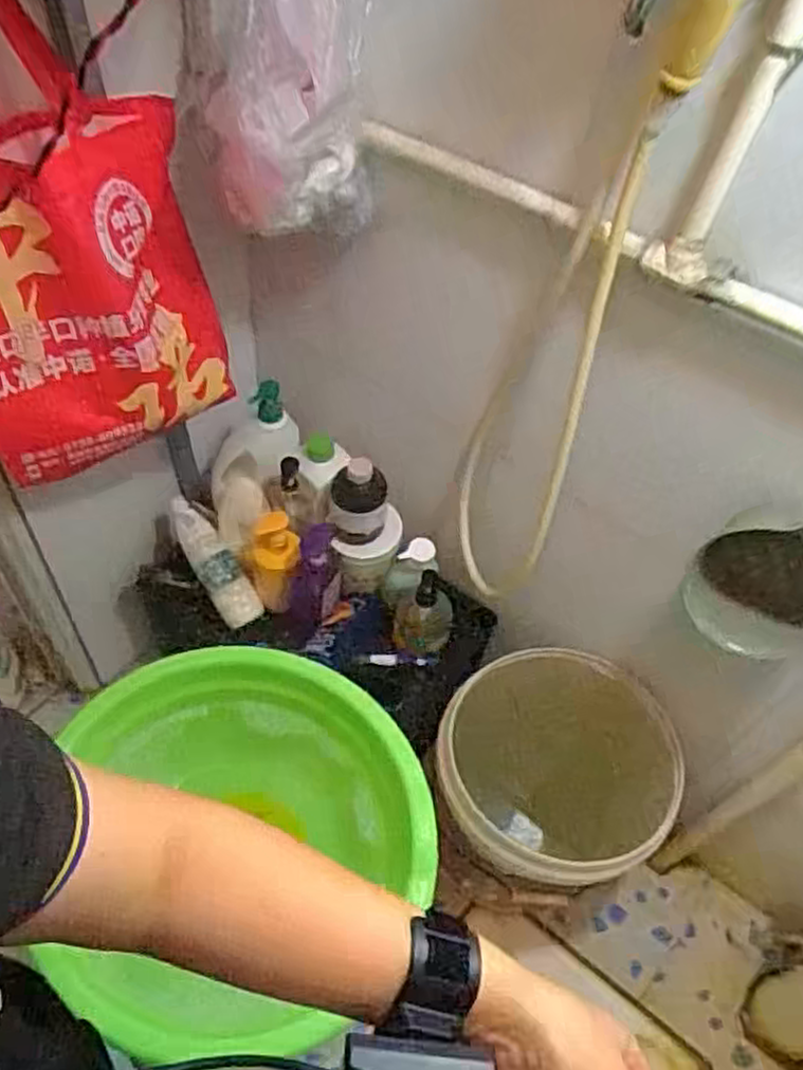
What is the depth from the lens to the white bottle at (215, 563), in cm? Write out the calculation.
Edges: (175, 497), (250, 624)
Physical span parallel to the image plane ≈ 23.2 cm
Span in the image = √((250 − 175)² + (624 − 497)²) = 147 px
Focal length ≈ 770 px
Distance = focal length × physical span ÷ span in the image = 770 × 23.2 ÷ 147 = 121.5 cm
